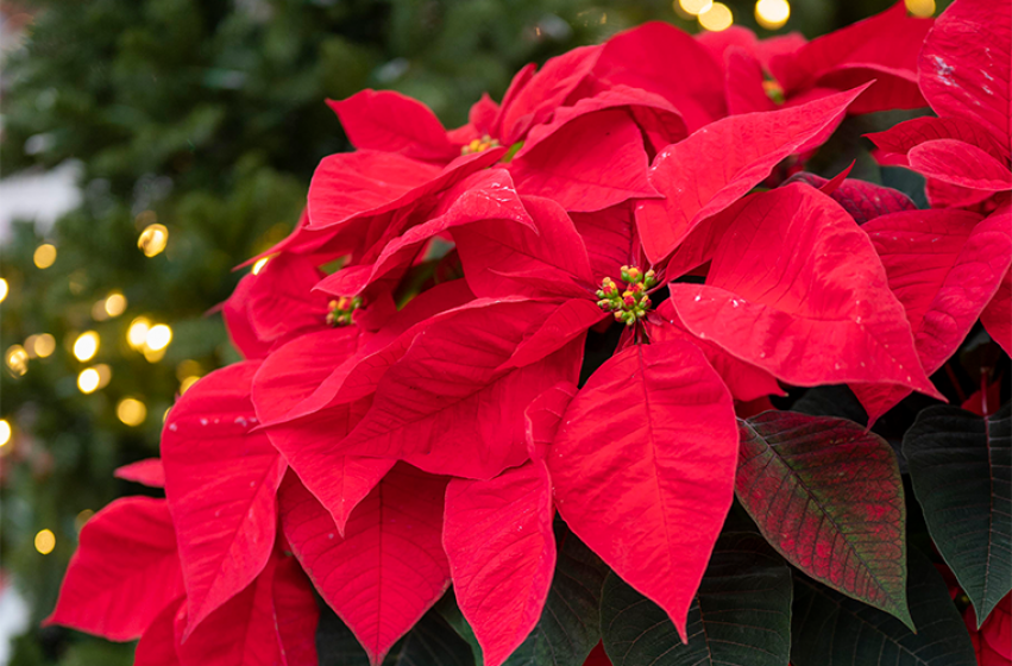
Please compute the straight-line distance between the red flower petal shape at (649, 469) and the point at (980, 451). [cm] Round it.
17 centimetres.
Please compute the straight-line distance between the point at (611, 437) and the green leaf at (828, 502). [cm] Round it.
10 centimetres.
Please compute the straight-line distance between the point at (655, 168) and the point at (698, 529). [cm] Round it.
17 centimetres.
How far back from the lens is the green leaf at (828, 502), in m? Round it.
0.43 metres.
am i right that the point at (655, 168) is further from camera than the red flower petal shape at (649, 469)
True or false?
True.
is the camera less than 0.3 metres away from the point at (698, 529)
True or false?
False.
